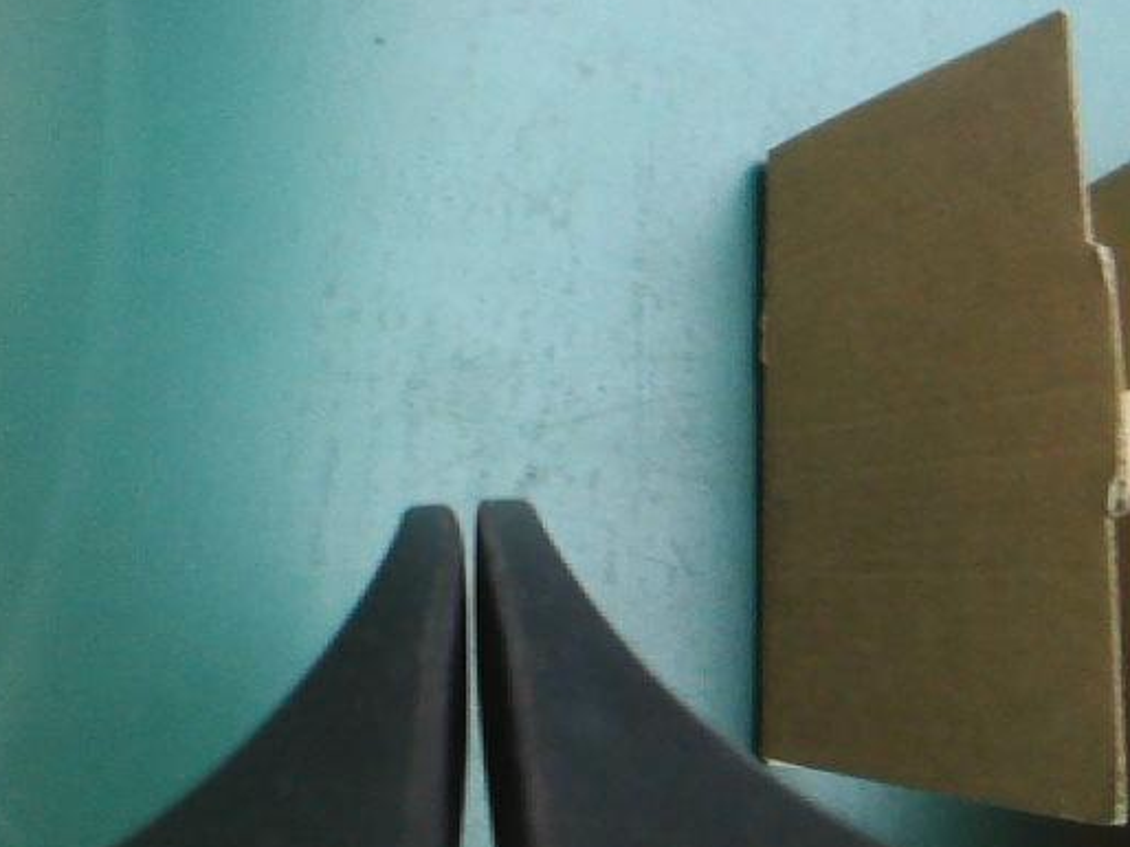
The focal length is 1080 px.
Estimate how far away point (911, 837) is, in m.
0.296
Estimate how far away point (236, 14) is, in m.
0.329
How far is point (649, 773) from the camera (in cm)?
6.8
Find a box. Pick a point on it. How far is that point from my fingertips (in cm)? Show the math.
Where the fingertips would meet: at (471, 583), depth ≈ 12.0 cm
Box: at (966, 342), depth ≈ 25.6 cm
Ahead = object depth − fingertip depth = 25.6 − 12.0 = 13.6 cm
Right of the fingertips ≈ 11.7 cm
Down from the fingertips ≈ -2.1 cm
Total distance = √(ahead² + right² + down²) = √(13.6² + 11.7² + (-2.1)²) = 18.1 cm
